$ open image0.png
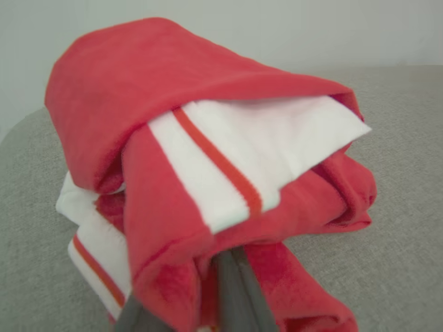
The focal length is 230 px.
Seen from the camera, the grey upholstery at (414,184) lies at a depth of 15 cm.
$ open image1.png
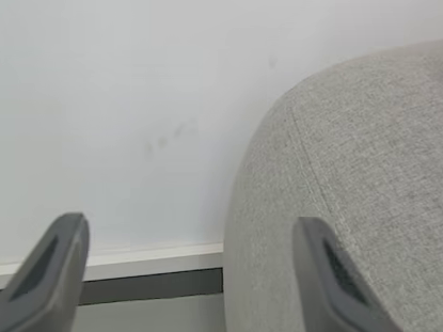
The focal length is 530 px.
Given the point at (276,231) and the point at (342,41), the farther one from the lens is the point at (342,41).
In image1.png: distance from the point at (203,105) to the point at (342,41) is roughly 14 cm
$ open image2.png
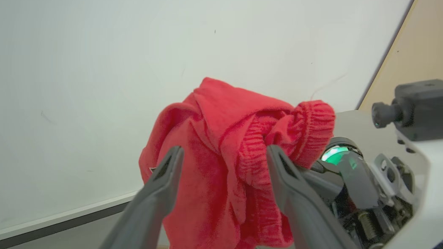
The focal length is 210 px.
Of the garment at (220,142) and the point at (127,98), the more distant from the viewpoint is the point at (127,98).
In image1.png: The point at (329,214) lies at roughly 22 cm from the camera.
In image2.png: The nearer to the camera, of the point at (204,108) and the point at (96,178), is the point at (204,108).
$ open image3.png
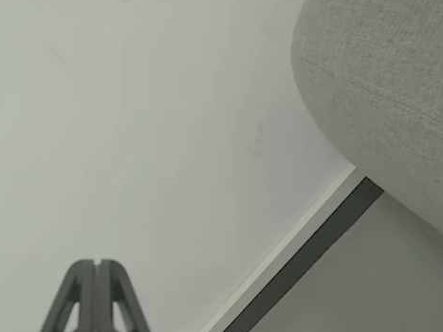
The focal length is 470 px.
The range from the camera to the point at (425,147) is 30 cm.
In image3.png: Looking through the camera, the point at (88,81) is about 54 cm away.
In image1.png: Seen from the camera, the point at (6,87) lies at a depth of 45 cm.
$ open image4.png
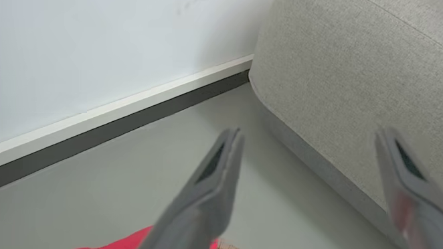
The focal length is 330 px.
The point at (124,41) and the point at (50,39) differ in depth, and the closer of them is the point at (50,39).
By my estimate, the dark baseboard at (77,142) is 54 cm from the camera.
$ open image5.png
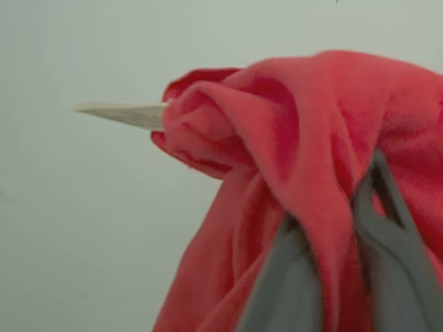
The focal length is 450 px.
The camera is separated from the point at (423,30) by 69 cm.
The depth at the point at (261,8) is 57 cm.
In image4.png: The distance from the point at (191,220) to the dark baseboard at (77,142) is 51 cm.
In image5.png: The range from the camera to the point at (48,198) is 58 cm.
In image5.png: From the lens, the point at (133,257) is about 66 cm away.
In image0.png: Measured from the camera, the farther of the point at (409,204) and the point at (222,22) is the point at (222,22).
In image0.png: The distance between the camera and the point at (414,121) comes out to 20 cm.
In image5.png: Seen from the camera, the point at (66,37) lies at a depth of 51 cm.
